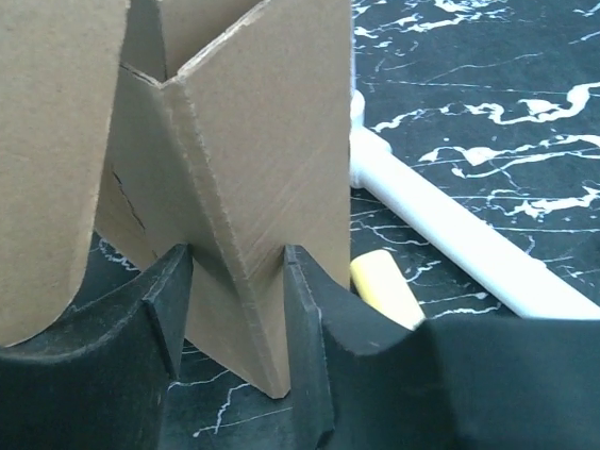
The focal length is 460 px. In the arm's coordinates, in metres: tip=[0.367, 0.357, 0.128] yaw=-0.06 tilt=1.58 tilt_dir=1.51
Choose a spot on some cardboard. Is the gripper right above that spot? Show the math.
Cardboard: at (226, 179)
Going straight down, the gripper lands at: (235, 253)
Offset right in the image ≈ 0.005 m
Offset up in the image ≈ -0.006 m (measured parallel to the ground, though from here the point appears above the landing spot)
Image right, in the arm's axes = (cos(yaw), sin(yaw)) = (cos(-0.06), sin(-0.06)) = (0.998, -0.060)
Image up, in the arm's axes = (-sin(yaw), cos(yaw)) = (0.060, 0.998)
Move = offset right × image right + offset up × image up = 0.005 × (0.998, -0.060) + (-0.006) × (0.060, 0.998) = (0.005, -0.006) m
Goal = tip + move = (0.367, 0.357) + (0.005, -0.006) = (0.372, 0.351) m
Distance to move = √(0.005² + (-0.006)²) = 0.008 m
Lined up (within 0.02 m)? 0.008 < 0.02, so yes
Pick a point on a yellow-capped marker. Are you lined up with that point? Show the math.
Yellow-capped marker: at (379, 280)
Going straight down, the gripper lands at: (235, 253)
Offset right in the image ≈ 0.058 m
Offset up in the image ≈ 0.035 m (measured parallel to the ground, though from here the point appears below the landing spot)
Image right, in the arm's axes = (cos(yaw), sin(yaw)) = (cos(-0.06), sin(-0.06)) = (0.998, -0.060)
Image up, in the arm's axes = (-sin(yaw), cos(yaw)) = (0.060, 0.998)
Move = offset right × image right + offset up × image up = 0.058 × (0.998, -0.060) + 0.035 × (0.060, 0.998) = (0.060, 0.031) m
Goal = tip + move = (0.367, 0.357) + (0.060, 0.031) = (0.427, 0.388) m
Distance to move = √(0.060² + 0.031²) = 0.068 m
Lined up (within 0.02 m)? 0.068 ≥ 0.02, so no
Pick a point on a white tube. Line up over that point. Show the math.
White tube: at (513, 275)
Going straight down, the gripper lands at: (235, 253)
Offset right in the image ≈ 0.120 m
Offset up in the image ≈ 0.028 m (measured parallel to the ground, though from here the point appears below the landing spot)
Image right, in the arm's axes = (cos(yaw), sin(yaw)) = (cos(-0.06), sin(-0.06)) = (0.998, -0.060)
Image up, in the arm's axes = (-sin(yaw), cos(yaw)) = (0.060, 0.998)
Move = offset right × image right + offset up × image up = 0.120 × (0.998, -0.060) + 0.028 × (0.060, 0.998) = (0.121, 0.021) m
Goal = tip + move = (0.367, 0.357) + (0.121, 0.021) = (0.488, 0.378) m
Distance to move = √(0.121² + 0.021²) = 0.123 m
Already lined up (within 0.02 m)? 0.123 ≥ 0.02, so no
